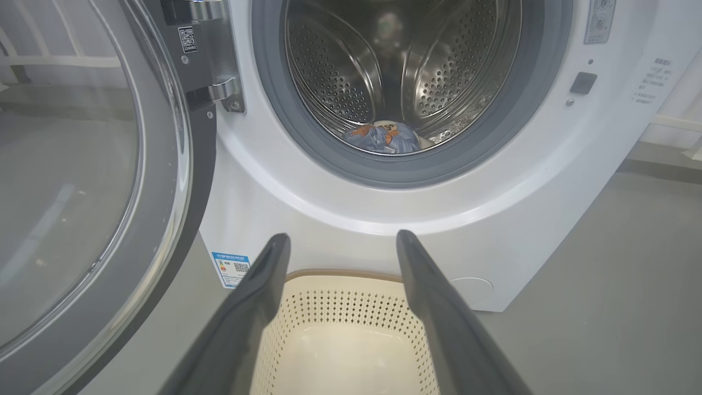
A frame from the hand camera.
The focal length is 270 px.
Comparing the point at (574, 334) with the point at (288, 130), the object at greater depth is the point at (574, 334).
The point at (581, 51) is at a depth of 10.4 inches.
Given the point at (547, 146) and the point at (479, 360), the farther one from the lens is the point at (547, 146).
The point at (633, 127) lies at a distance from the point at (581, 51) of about 4.5 inches.
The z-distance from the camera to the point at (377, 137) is 18.2 inches.
